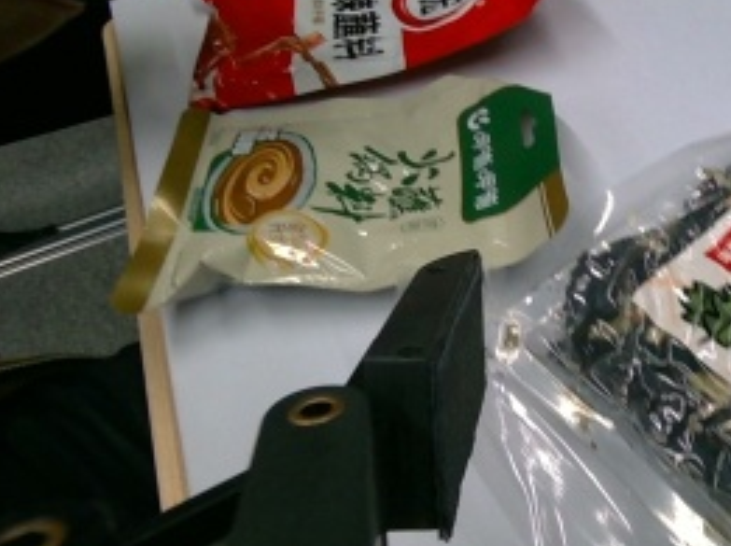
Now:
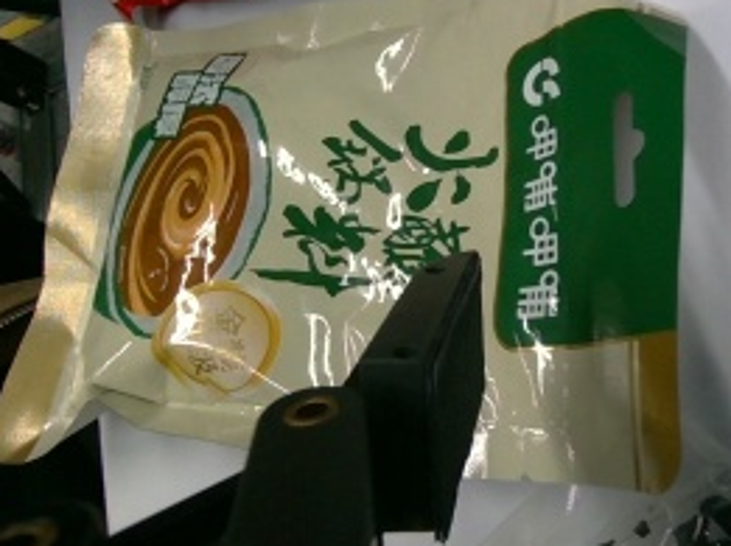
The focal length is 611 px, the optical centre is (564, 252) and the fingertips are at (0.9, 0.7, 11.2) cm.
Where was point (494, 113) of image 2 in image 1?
[450, 138]
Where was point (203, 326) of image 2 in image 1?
[280, 229]
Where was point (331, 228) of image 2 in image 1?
[355, 193]
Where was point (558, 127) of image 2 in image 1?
[490, 134]
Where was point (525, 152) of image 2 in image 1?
[471, 147]
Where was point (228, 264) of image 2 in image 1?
[293, 203]
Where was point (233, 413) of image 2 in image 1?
[292, 281]
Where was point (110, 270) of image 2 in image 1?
[206, 211]
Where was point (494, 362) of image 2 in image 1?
[464, 231]
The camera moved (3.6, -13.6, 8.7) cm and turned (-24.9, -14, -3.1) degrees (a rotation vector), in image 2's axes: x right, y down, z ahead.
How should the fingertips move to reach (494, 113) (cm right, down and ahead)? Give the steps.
Same point in image 1: (450, 138)
Lens distortion: small
Without the rotation = (450, 138) rotated by (24.9, 14, 3.1) degrees = (611, -183)
Shift in y = -183 - 113 = -296 px
Pixels from centre = -183 - 252 = -435 px
Depth = (focal length * move down - pixels from centre * move ahead) / shift = (611 * (-13.6) - (-435) * 8.7) / (-296) = (-8309.6 - (-3784.5)) / (-296) = -4525.1 / (-296) = 15.3 cm
Right of the camera = (x - centre x) * depth / focal length = (494 - 564) * 15.3 / 611 = -1.8 cm
Down from the camera = (y - centre y) * depth / focal length = (113 - 252) * 15.3 / 611 = -3.5 cm
Offset = (right, down, depth) - fingertips = (-1.8, -3.5, 15.3) - (0.9, 0.7, 11.2) = (-2.7, -4.2, 4.1) cm
Is that point where the fingertips would close? no
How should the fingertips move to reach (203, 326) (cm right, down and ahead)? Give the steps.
Same point in image 1: (280, 229)
Lens distortion: small
Without the rotation = (280, 229) rotated by (24.9, 14, 3.1) degrees = (434, -60)
Shift in y = -60 - 326 = -386 px
Pixels from centre = -60 - 252 = -312 px
Depth = (focal length * move down - pixels from centre * move ahead) / shift = (611 * (-13.6) - (-312) * 8.7) / (-386) = (-8309.6 - (-2714.4)) / (-386) = -5595.2 / (-386) = 14.5 cm
Right of the camera = (x - centre x) * depth / focal length = (203 - 564) * 14.5 / 611 = -8.6 cm
Down from the camera = (y - centre y) * depth / focal length = (326 - 252) * 14.5 / 611 = 1.8 cm
Offset = (right, down, depth) - fingertips = (-8.6, 1.8, 14.5) - (0.9, 0.7, 11.2) = (-9.5, 1.1, 3.3) cm
Is that point where the fingertips would close? no
